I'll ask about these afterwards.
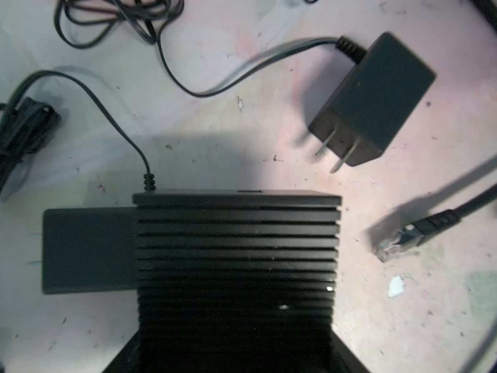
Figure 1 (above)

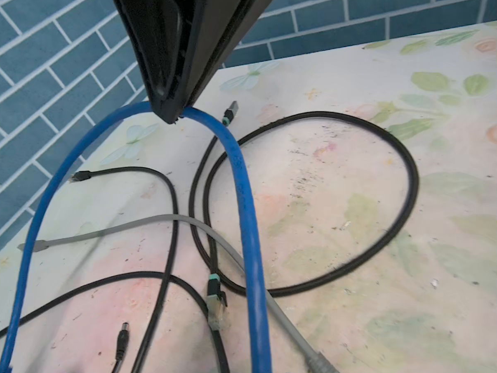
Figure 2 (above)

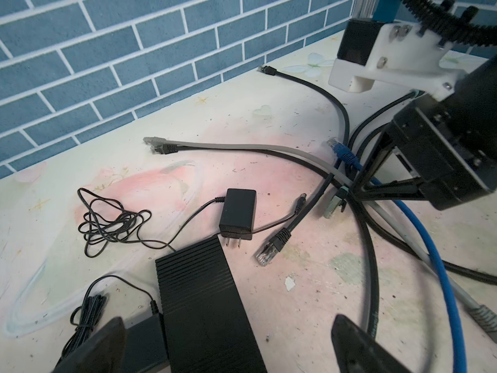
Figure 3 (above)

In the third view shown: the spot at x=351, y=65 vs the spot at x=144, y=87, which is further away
The spot at x=144, y=87
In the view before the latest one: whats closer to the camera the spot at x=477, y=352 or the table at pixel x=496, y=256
The spot at x=477, y=352
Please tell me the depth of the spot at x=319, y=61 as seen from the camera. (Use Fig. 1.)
137 millimeters
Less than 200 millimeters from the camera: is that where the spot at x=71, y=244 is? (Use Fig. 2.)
No
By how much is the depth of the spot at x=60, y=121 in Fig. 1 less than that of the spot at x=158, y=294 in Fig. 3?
87 millimeters
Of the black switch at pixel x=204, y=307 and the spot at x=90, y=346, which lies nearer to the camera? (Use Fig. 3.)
The spot at x=90, y=346
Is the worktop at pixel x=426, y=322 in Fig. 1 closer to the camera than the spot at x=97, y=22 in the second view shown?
Yes
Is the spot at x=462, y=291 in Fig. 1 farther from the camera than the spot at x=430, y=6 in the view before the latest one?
No
